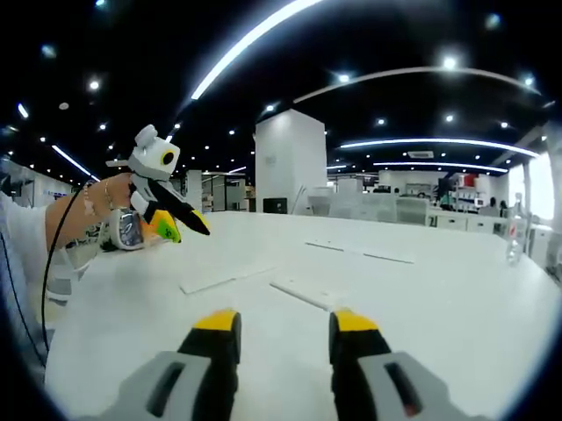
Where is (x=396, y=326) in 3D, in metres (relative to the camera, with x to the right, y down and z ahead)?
(0.121, 0.108, 0.147)

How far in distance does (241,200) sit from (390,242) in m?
5.038

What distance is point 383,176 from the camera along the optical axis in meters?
5.185

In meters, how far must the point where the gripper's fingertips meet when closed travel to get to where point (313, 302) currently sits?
0.106

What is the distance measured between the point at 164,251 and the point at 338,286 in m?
0.458

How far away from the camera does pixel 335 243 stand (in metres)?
0.508

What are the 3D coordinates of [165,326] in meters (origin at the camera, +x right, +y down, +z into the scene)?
(-0.131, 0.114, 0.153)

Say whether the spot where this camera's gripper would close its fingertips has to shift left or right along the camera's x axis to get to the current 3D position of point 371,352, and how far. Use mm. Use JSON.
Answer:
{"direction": "right", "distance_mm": 27}

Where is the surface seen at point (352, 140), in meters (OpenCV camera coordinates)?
(1.913, -2.311, 4.438)

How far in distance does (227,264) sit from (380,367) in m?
0.354

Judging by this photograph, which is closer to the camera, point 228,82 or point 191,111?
point 228,82

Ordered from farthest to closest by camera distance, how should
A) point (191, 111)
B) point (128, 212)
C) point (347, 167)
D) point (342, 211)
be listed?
point (347, 167) → point (191, 111) → point (342, 211) → point (128, 212)

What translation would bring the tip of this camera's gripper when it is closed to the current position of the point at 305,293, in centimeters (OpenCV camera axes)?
(2.0, 3.9, 11.5)

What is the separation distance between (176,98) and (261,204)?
2.650 m

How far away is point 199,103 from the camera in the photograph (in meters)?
2.636

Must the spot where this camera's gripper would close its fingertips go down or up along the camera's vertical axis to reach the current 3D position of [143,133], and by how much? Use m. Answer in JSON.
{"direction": "up", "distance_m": 0.201}

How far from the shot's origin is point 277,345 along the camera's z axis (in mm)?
146

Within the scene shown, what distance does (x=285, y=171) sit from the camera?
3.017 metres

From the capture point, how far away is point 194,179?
17.474 feet

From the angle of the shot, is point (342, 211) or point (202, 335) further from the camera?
point (342, 211)

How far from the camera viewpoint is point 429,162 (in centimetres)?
434.0

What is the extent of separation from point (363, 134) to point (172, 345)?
16.832 ft

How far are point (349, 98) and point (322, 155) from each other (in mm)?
1293

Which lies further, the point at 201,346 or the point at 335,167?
the point at 335,167

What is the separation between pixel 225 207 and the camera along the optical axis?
531.6cm

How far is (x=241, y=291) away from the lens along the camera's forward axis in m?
0.252

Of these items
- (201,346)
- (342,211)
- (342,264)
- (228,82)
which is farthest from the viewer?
(228,82)
